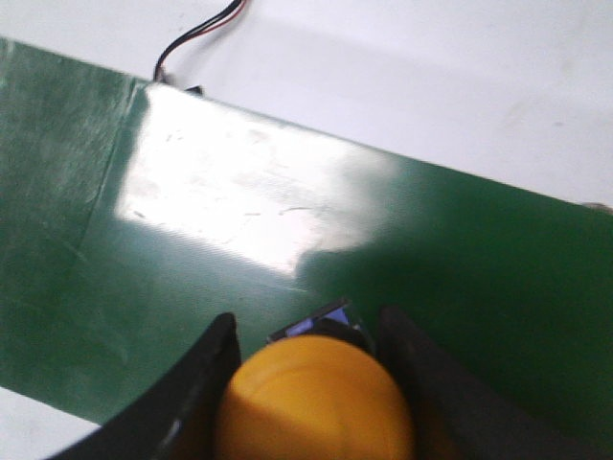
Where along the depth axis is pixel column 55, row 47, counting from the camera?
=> Approx. 29.0 cm
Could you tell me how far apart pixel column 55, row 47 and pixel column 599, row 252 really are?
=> Approx. 31.1 cm
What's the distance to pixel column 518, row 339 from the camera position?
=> Approx. 19.2 cm
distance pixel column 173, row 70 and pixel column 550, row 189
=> Approx. 22.7 cm
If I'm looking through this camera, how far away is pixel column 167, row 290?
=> Approx. 20.6 cm
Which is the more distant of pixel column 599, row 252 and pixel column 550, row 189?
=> Pixel column 550, row 189
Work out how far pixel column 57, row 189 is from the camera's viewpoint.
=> Approx. 21.5 cm
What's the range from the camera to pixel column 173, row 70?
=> Approx. 28.6 cm
